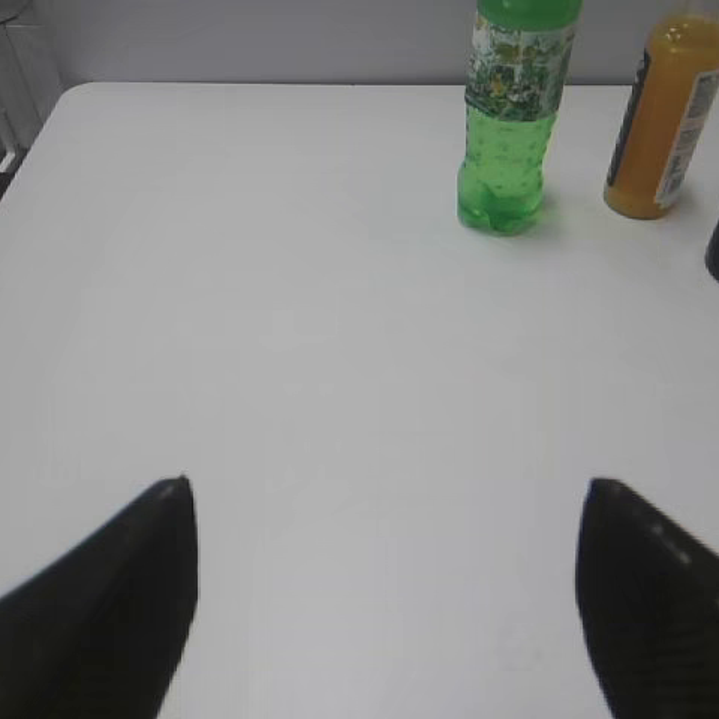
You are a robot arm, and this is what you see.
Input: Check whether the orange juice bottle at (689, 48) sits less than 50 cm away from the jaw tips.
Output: Yes.
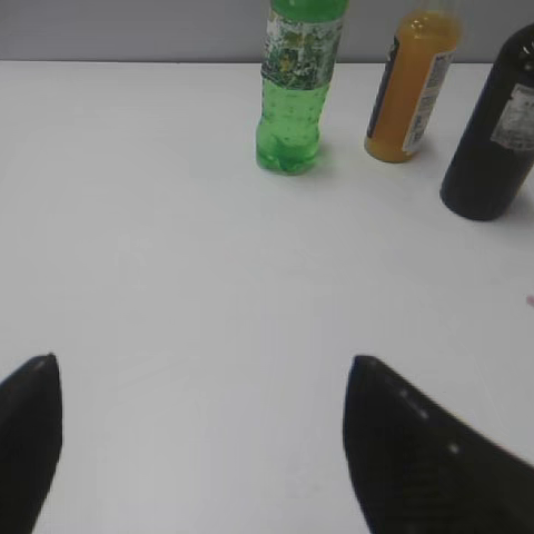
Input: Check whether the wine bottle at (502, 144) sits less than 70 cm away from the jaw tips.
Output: Yes.
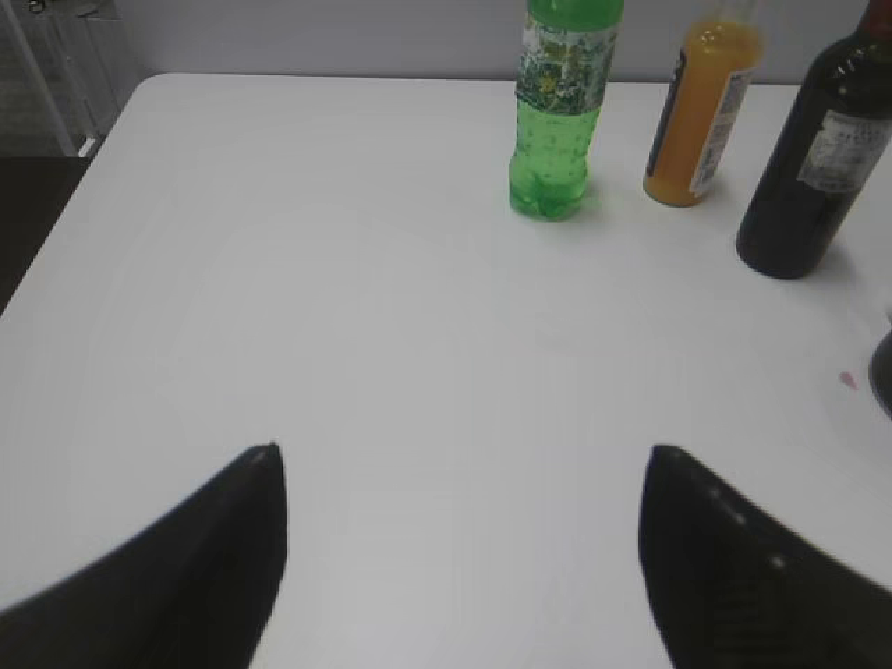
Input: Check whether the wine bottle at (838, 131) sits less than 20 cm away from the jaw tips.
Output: No.
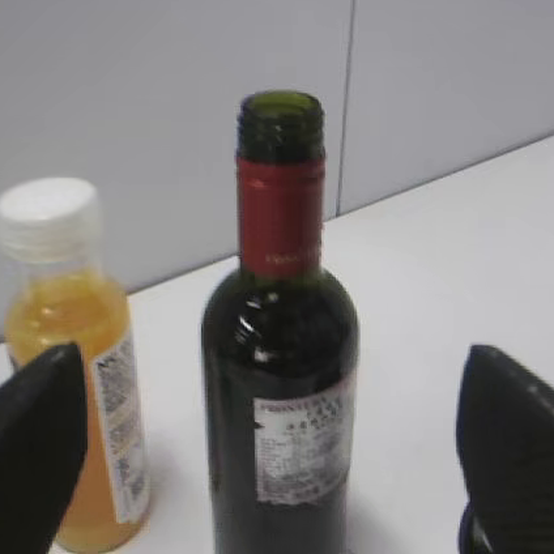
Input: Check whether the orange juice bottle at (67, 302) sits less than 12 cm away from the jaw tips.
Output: No.
